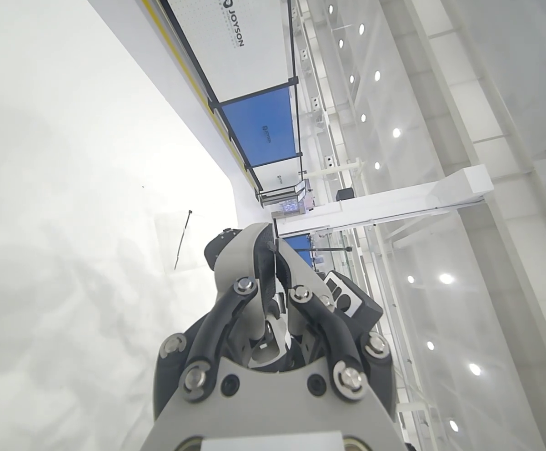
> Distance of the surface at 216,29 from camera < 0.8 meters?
no
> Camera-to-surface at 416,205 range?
about 3.14 meters
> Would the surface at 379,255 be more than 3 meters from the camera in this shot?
yes
